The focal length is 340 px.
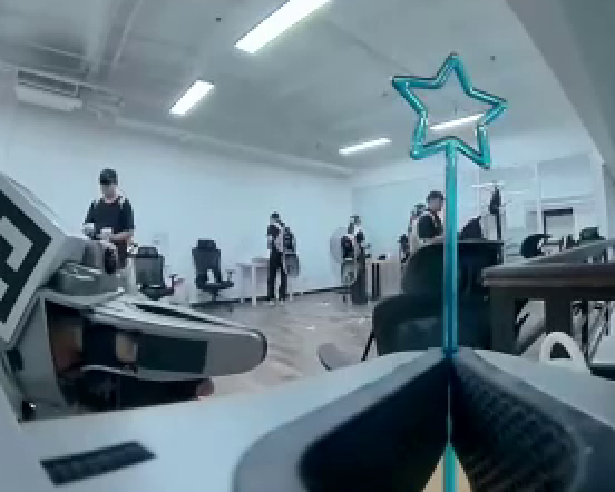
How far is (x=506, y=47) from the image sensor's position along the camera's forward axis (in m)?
3.167

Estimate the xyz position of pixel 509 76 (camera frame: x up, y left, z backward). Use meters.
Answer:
(2.429, -2.712, -3.777)

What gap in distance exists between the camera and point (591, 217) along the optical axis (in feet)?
11.373

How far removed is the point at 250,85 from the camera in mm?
5088

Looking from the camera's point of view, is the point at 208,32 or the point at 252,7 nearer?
the point at 252,7

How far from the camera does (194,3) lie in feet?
10.715

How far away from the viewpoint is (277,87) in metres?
5.072

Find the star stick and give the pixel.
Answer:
(448, 277)

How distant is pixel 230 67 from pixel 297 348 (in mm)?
3747

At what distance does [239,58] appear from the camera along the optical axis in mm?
4374

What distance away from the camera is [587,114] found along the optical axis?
194.5 cm

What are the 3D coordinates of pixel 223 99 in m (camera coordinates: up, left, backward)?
(2.314, 1.485, -5.540)

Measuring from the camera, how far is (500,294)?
0.717m

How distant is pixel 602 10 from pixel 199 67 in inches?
202.63

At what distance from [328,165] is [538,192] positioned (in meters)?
3.765

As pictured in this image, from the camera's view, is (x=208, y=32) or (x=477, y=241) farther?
(x=208, y=32)

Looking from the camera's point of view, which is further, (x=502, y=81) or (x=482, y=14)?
(x=502, y=81)

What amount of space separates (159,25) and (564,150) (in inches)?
222.76
